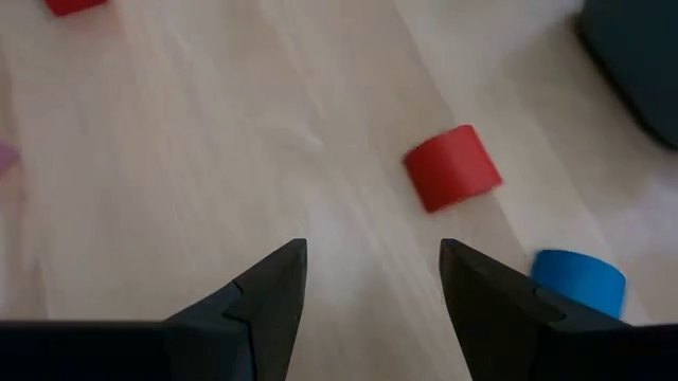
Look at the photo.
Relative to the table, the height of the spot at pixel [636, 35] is 2.6 cm.
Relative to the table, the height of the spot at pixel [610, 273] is 2.0 cm.
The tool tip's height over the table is 3.5 cm.
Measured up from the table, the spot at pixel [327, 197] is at 0.0 cm.
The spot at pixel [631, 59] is 1.8 cm above the table.
